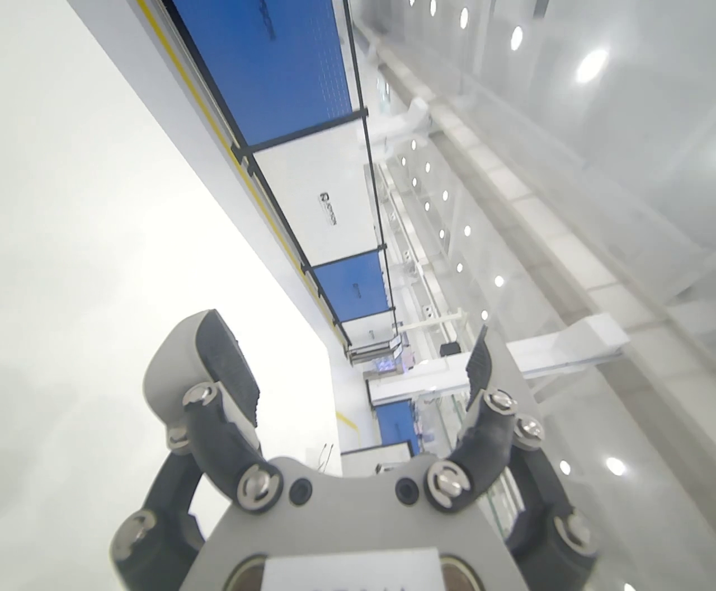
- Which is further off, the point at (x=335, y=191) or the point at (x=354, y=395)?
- the point at (x=354, y=395)
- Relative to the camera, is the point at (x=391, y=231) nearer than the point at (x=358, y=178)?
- nope
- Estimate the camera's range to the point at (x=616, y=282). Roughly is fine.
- about 395 centimetres
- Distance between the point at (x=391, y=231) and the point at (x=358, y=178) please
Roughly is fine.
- about 538 centimetres
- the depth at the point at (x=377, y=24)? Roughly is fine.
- about 710 centimetres
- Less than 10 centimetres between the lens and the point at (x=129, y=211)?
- nope
